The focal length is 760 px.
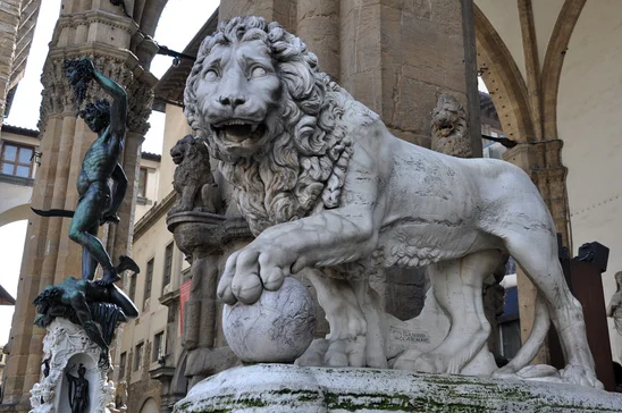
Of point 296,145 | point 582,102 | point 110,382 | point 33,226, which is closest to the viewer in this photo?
point 296,145

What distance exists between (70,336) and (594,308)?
4.31m

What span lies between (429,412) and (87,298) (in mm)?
5223

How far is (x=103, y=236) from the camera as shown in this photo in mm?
12297

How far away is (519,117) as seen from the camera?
15.5 meters

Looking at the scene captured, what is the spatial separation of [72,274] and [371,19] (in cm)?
888

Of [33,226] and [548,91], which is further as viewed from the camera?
[548,91]

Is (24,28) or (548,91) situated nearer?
(548,91)

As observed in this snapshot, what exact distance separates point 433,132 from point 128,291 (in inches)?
1082

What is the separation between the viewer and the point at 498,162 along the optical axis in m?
2.83

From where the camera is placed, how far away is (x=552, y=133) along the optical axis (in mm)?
15029

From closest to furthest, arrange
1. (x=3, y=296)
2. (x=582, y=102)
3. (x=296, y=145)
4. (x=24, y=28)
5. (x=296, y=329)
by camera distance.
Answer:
(x=296, y=329), (x=296, y=145), (x=582, y=102), (x=24, y=28), (x=3, y=296)

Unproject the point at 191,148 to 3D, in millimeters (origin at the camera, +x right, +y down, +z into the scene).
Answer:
(-666, -325, 4239)

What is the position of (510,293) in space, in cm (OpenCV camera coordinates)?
(487, 212, 1855)

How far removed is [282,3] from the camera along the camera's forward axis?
4.63 m

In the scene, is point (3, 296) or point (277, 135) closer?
point (277, 135)

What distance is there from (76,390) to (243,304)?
509 centimetres

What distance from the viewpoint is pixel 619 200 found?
13.3 metres

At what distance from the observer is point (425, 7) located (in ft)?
13.9

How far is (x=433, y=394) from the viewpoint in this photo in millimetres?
2067

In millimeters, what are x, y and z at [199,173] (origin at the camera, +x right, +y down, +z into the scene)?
(-624, -187, 4258)

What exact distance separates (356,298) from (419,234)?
0.99 ft

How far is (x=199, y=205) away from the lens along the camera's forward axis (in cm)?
425
